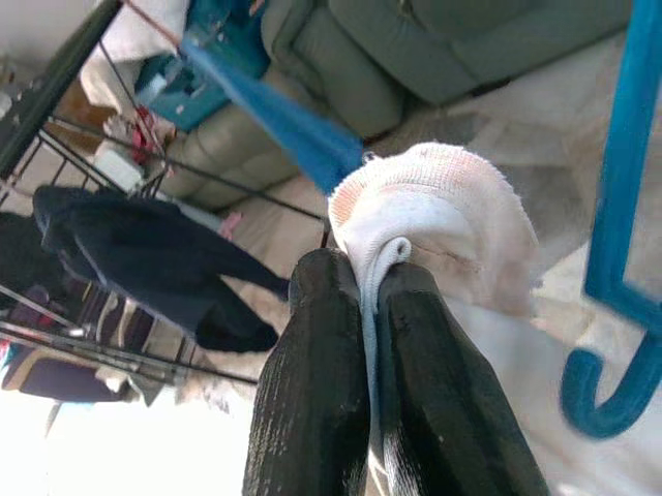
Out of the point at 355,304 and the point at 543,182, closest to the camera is the point at 355,304.
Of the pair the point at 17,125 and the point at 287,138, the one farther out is the point at 287,138.
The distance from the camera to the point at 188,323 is 18.3 inches.
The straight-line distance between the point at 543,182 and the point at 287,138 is 22.8 inches.
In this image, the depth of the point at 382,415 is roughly 2.8 inches.
